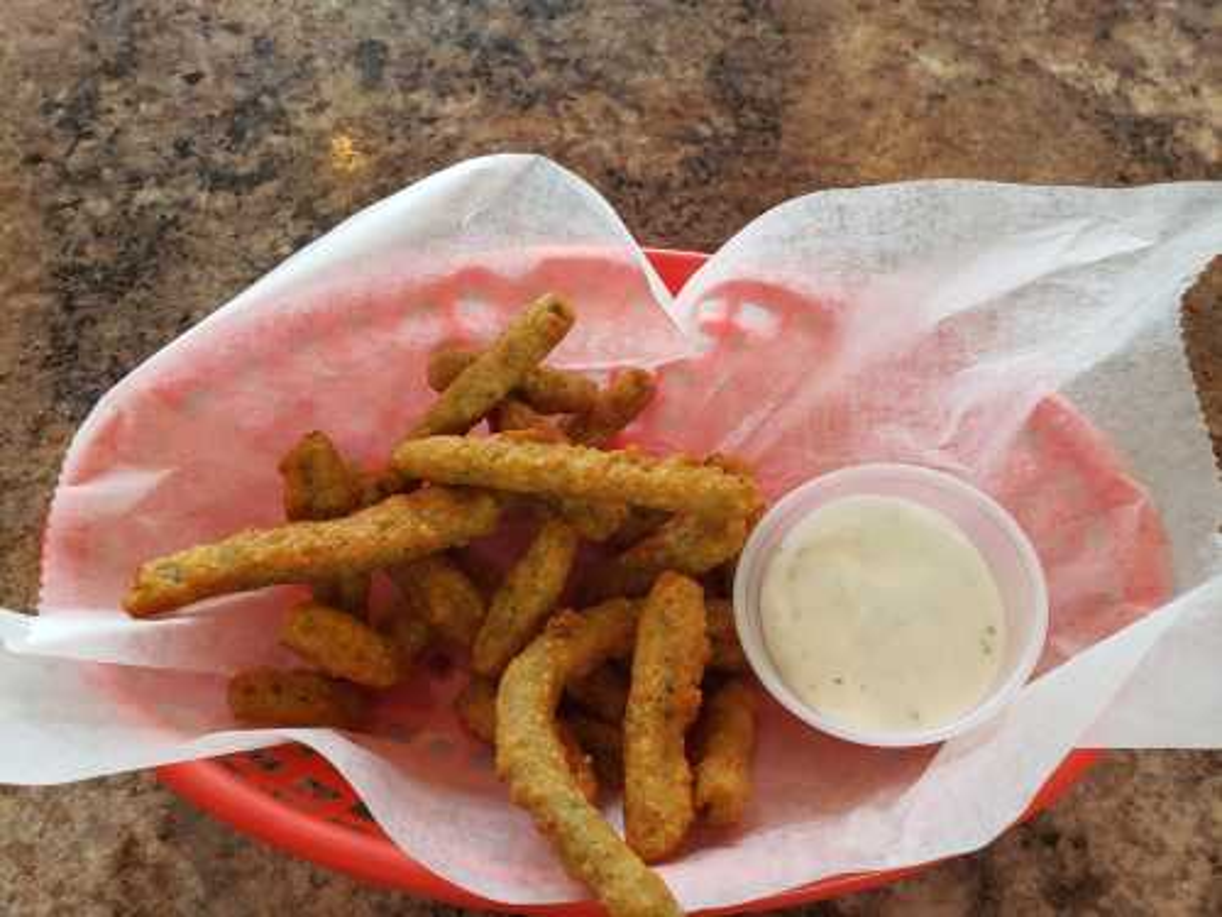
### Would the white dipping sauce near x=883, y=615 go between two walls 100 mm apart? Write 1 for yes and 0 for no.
1

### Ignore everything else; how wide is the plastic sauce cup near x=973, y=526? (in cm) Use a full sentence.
The breadth of the plastic sauce cup near x=973, y=526 is about 7.2 cm.

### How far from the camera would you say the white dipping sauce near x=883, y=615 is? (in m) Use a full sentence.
From the viewpoint of this photo, the white dipping sauce near x=883, y=615 is 0.455 m away.

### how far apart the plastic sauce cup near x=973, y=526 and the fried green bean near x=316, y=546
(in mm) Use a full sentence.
Taking depth into account, the plastic sauce cup near x=973, y=526 and the fried green bean near x=316, y=546 are 153 mm apart.

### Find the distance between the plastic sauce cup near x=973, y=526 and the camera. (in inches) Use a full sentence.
The plastic sauce cup near x=973, y=526 appears at a camera distance of 18.8 in.

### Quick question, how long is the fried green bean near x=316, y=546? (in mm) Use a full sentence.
A ruler laid along the fried green bean near x=316, y=546 would read about 81 mm.

